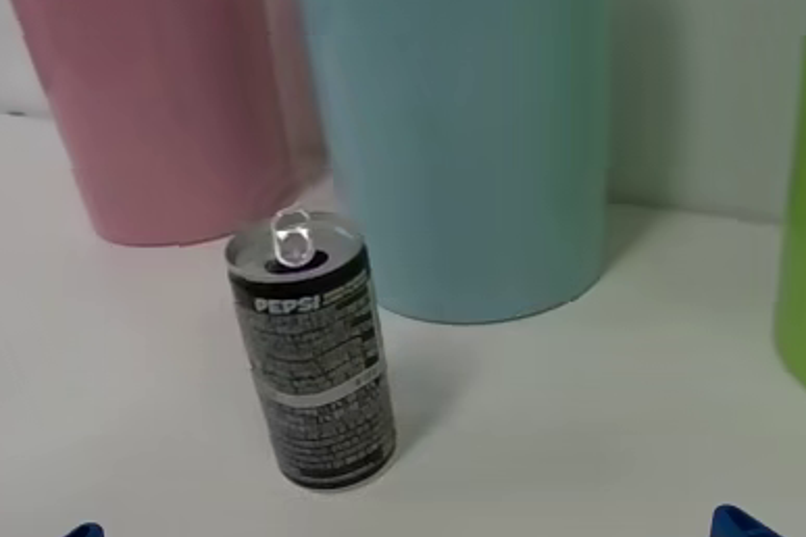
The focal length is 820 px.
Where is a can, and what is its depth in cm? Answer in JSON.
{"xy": [315, 352], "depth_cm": 29.9}
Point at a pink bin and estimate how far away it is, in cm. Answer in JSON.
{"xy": [142, 55], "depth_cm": 48.2}
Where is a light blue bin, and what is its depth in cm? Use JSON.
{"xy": [457, 73], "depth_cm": 36.0}
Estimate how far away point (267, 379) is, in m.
0.312
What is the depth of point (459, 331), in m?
0.427
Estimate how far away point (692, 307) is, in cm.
42.2
